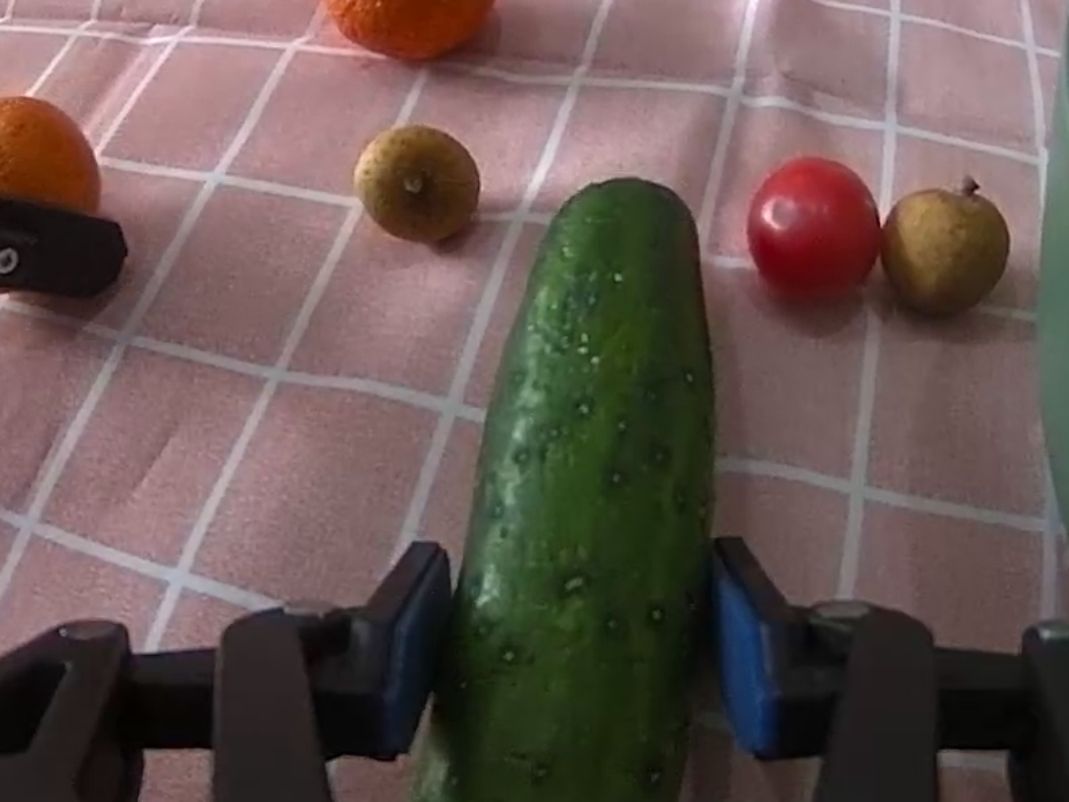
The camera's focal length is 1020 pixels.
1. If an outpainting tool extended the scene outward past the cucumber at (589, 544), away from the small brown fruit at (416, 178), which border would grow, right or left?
right
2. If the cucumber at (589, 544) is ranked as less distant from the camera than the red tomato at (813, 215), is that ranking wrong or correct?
correct
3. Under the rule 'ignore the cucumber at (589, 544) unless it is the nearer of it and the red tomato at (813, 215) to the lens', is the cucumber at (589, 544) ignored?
no
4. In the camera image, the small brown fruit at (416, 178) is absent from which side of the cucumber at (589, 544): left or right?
right
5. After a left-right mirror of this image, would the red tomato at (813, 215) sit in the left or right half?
left
